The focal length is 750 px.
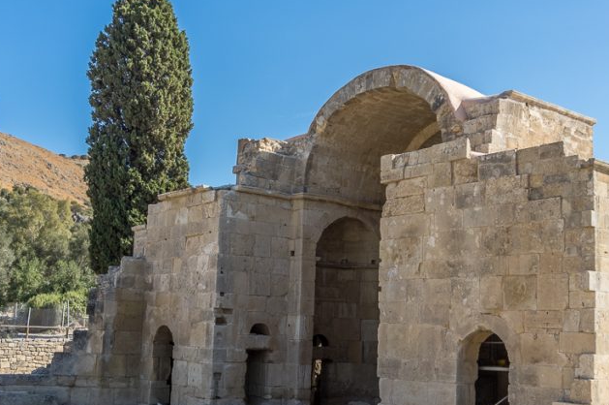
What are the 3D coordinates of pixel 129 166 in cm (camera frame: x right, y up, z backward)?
(-595, 123, -2574)

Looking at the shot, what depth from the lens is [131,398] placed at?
15.9 meters

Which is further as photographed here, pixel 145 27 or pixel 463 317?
pixel 145 27

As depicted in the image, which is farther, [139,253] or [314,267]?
[139,253]

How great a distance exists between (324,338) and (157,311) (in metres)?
3.67

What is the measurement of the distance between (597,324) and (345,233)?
8.30 m

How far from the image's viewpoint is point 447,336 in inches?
415

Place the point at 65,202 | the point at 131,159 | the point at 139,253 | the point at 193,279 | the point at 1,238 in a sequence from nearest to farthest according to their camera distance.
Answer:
the point at 193,279 < the point at 139,253 < the point at 131,159 < the point at 1,238 < the point at 65,202

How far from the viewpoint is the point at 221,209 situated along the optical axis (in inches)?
570

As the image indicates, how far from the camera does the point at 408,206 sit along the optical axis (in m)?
11.4

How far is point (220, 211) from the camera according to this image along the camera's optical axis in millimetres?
14494

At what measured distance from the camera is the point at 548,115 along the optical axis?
12434 mm

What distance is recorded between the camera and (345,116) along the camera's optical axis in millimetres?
14980

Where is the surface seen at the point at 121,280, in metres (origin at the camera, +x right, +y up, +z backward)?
(-3.93, -1.68, -16.20)

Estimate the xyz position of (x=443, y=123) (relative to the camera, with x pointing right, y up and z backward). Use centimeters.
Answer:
(225, 127, -1219)

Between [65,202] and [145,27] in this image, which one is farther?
[65,202]

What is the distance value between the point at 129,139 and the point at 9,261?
17779 millimetres

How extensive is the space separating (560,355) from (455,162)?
3.11m

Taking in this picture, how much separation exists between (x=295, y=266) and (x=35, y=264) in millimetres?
25564

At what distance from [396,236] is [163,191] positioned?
15.3 meters

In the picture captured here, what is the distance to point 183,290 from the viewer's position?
15216mm

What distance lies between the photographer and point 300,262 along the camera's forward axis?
15085 mm

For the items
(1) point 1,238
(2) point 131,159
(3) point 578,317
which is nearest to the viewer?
(3) point 578,317
